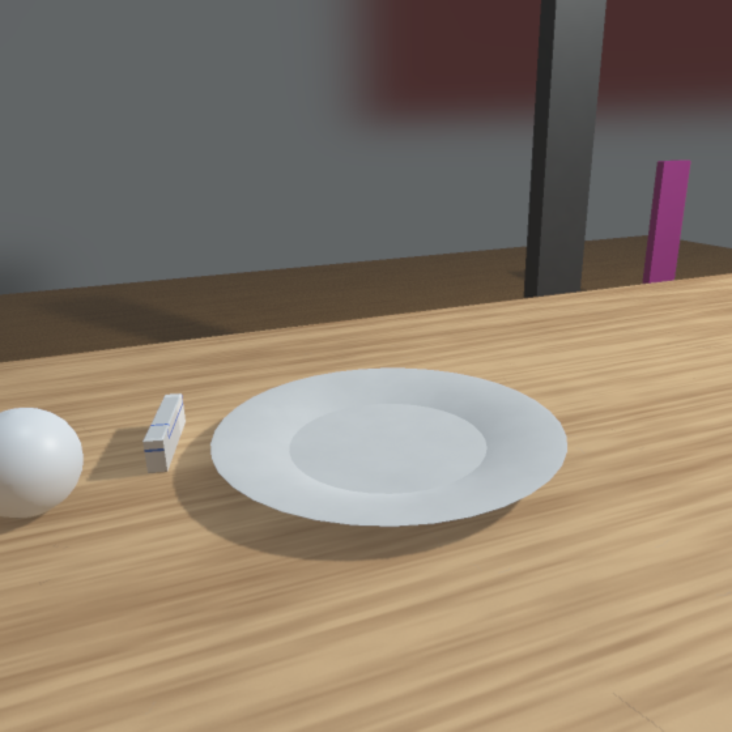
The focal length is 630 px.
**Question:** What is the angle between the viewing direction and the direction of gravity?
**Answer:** 70°.

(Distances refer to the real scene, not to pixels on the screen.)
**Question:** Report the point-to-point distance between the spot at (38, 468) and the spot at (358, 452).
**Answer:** 6.8 inches.

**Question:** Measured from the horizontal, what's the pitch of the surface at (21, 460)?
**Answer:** 64°.

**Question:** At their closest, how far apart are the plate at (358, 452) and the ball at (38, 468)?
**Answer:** 2.6 inches.

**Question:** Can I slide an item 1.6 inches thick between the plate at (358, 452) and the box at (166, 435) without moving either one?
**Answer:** No.

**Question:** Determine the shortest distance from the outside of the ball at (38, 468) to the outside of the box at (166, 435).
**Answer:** 1.3 inches.

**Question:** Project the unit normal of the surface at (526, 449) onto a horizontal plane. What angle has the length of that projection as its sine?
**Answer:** 10°.

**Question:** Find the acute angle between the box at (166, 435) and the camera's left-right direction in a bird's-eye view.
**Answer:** 83°.

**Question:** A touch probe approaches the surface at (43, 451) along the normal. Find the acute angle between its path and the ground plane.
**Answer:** 28°.

